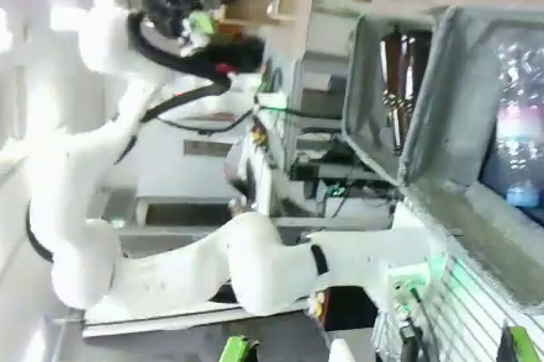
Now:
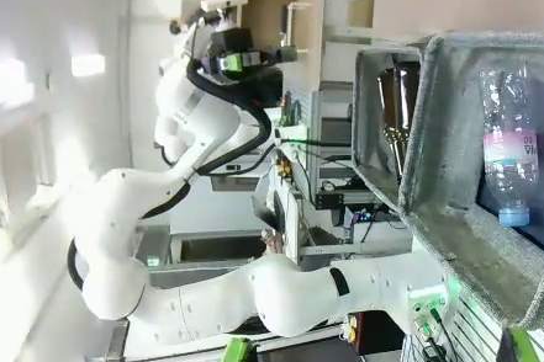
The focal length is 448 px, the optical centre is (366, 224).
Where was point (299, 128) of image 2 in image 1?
[278, 96]
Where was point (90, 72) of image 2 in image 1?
[70, 26]
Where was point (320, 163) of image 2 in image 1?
[297, 133]
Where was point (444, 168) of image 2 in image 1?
[447, 142]
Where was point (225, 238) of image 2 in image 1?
[192, 204]
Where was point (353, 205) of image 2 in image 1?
[327, 178]
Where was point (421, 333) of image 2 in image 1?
[399, 312]
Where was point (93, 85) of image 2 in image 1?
[71, 40]
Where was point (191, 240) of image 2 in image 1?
[158, 204]
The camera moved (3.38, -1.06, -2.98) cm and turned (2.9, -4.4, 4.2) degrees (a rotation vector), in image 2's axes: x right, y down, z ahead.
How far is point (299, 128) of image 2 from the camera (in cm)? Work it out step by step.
Same point in image 1: (278, 96)
Lens distortion: small
Corrected for the turn = (278, 96) rotated by (-2.9, 4.4, -4.2) degrees = (306, 127)
Disparity in x = 306 - 299 = 7 px, too small to triangulate
Estimated depth: about 221.7 cm
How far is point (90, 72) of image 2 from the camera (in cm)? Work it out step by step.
Same point in image 1: (70, 26)
Lens distortion: too large to triangulate
Estimated depth: about 339.8 cm
